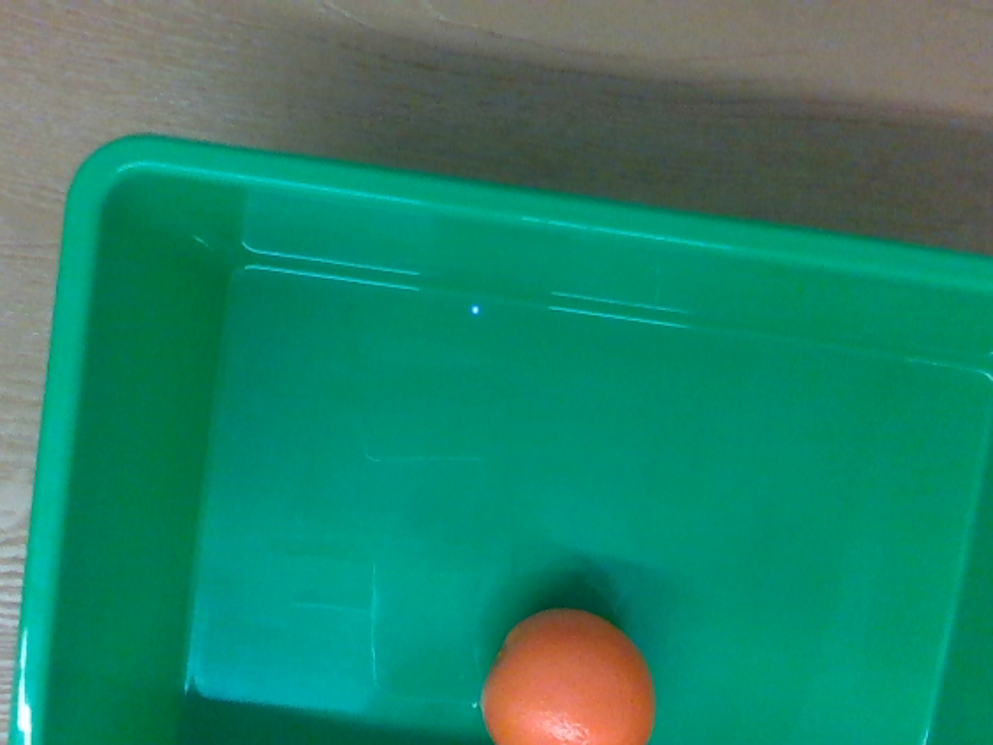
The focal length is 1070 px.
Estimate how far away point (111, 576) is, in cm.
39.4
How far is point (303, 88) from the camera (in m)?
0.456
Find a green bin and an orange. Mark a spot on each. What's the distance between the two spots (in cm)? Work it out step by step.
Green bin: pixel (132, 442), depth ≈ 39.2 cm
Orange: pixel (569, 696), depth ≈ 42.3 cm
Difference in the image plane ≈ 19.1 cm
Depth difference = 42.3 − 39.2 = 3.1 cm
Straight-line distance = √(difference in the image plane² + depth difference²) = √(19.1² + 3.1²) = 19.3 cm
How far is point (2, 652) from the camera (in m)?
0.487
